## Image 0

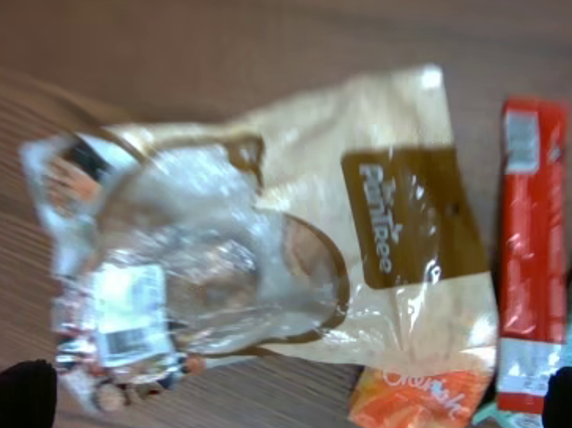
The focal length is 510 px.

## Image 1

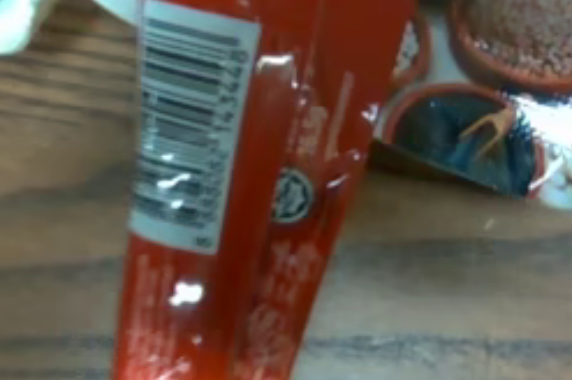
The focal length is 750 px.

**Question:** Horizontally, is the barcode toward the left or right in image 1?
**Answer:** left

